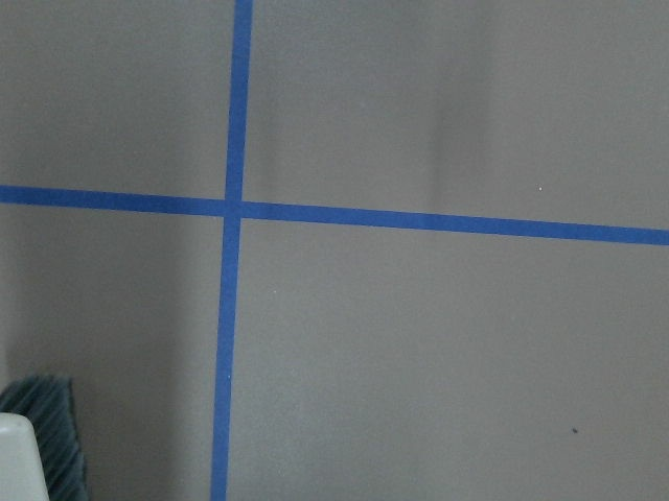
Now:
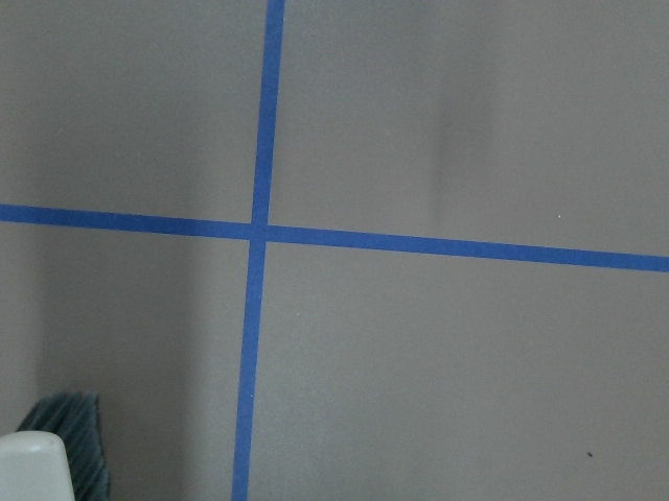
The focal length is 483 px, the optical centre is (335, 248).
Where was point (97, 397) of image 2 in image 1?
[70, 380]
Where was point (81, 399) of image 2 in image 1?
[52, 381]
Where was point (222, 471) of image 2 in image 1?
[200, 453]
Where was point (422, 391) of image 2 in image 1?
[404, 370]
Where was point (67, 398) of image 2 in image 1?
[38, 380]
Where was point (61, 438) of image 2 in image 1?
[29, 421]
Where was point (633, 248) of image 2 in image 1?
[618, 221]
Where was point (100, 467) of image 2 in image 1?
[75, 450]
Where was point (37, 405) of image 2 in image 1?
[8, 387]
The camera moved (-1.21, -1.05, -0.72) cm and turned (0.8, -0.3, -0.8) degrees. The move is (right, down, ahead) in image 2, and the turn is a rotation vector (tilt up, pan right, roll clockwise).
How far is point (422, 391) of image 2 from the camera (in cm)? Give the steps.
Match in image 1: (404, 370)
Lens distortion: small
With the camera's turn undone = (404, 370) rotated by (-0.8, 0.3, 0.8) degrees = (405, 378)
Shift in x = 405 − 422 = -17 px
Pixels from centre = 405 − 335 = 70 px
Depth = (focal length × move right − pixels from centre × move ahead) / shift = (483 × (-1.21) − 70 × (-0.72)) / (-17) = (-584.43 − (-50.4)) / (-17) = -534.03 / (-17) = 31.4 cm
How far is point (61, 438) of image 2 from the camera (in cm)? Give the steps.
Match in image 1: (29, 421)
Lens distortion: small
With the camera's turn undone = (29, 421) rotated by (-0.8, 0.3, 0.8) degrees = (29, 424)
Shift in x = 29 − 61 = -32 px
Pixels from centre = 29 − 335 = -306 px
Depth = (focal length × move right − pixels from centre × move ahead) / shift = (483 × (-1.21) − (-306) × (-0.72)) / (-32) = (-584.43 − 220.32) / (-32) = -804.75 / (-32) = 25.1 cm
